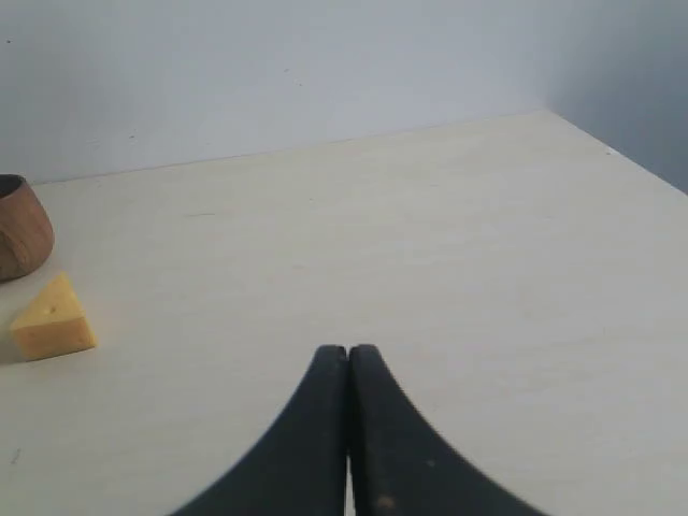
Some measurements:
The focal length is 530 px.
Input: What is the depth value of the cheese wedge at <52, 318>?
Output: 0.374 m.
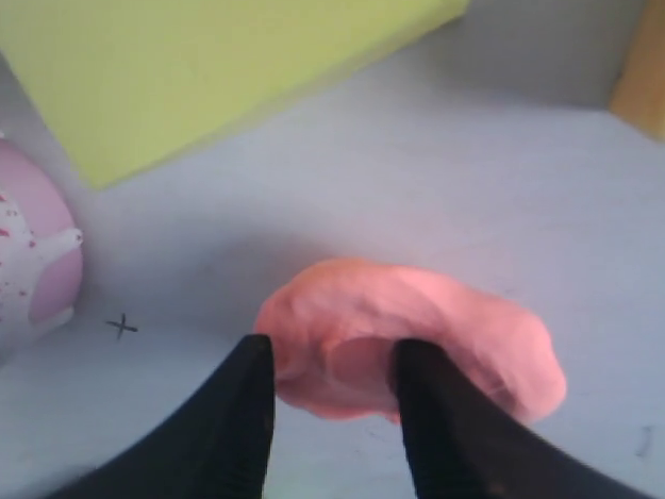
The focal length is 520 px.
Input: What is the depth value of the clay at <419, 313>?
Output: 0.113 m.
